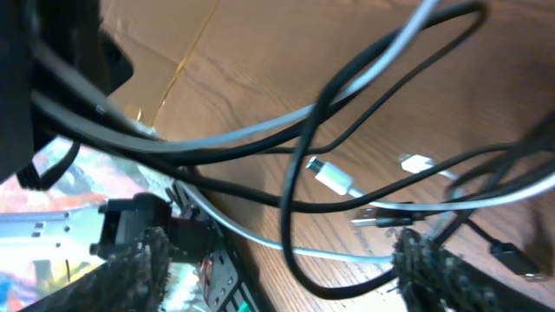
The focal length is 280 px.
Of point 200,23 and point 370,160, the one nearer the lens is point 370,160.
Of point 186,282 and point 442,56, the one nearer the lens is point 442,56.
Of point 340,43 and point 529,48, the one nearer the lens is point 529,48.
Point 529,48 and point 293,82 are 0.278 m apart.
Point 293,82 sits 0.441 m from the camera.
